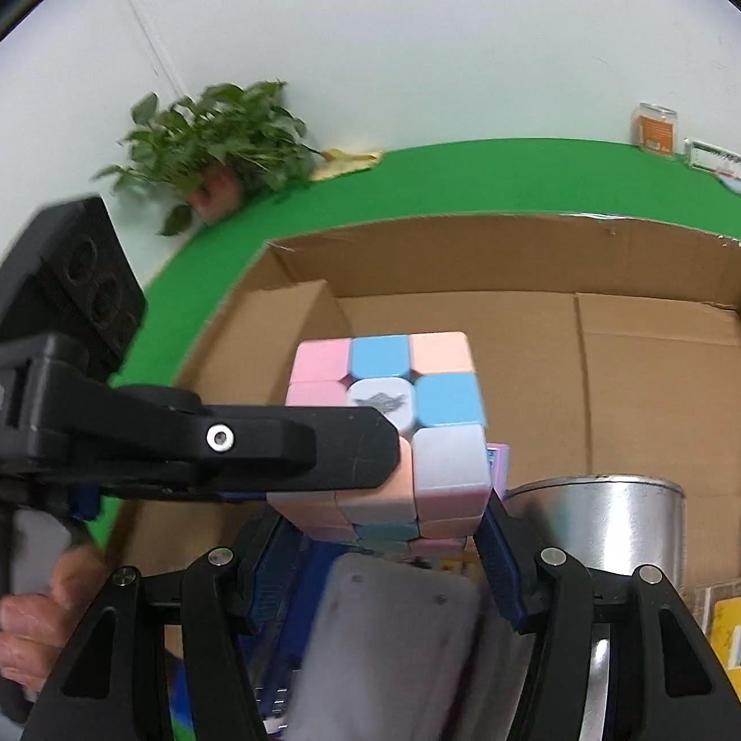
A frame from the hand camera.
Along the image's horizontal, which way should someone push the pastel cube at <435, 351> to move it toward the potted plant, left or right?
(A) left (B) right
A

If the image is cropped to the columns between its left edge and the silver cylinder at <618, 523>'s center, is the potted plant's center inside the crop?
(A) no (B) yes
B

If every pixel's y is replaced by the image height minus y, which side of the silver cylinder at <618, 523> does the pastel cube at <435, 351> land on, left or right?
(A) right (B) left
B

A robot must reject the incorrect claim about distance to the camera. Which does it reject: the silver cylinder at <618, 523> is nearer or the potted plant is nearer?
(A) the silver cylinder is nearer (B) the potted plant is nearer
B

